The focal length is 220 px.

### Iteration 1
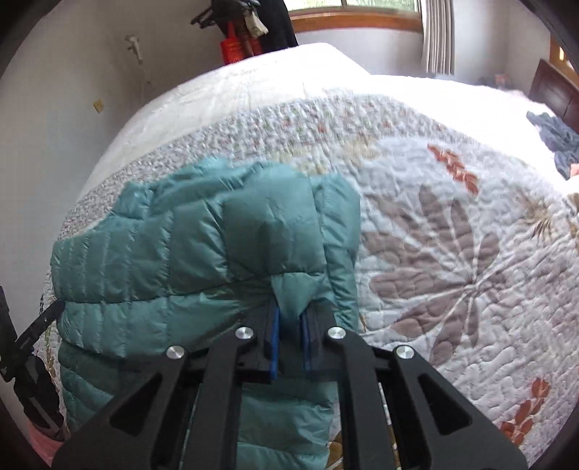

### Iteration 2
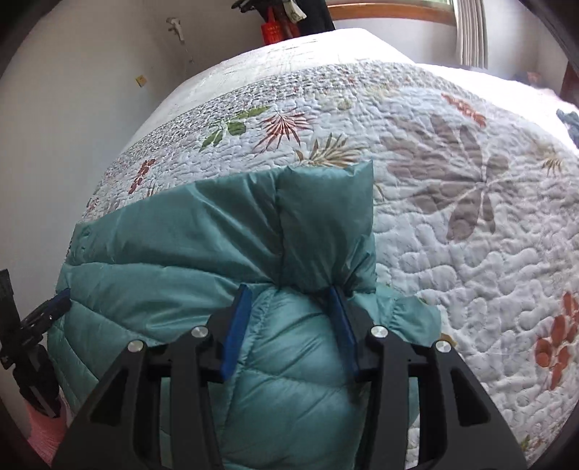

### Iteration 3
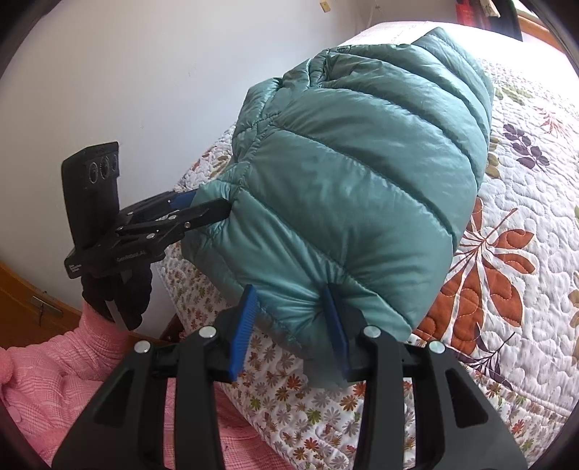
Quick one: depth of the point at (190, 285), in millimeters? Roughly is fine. 268 millimeters.
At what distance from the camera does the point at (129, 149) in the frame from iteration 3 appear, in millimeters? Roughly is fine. 685 millimeters.
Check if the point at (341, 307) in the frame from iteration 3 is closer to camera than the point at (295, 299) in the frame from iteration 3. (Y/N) Y.
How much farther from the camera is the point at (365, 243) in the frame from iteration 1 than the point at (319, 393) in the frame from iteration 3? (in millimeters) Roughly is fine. 53 millimeters.
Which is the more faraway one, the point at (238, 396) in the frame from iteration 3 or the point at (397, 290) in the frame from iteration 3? The point at (238, 396) in the frame from iteration 3.
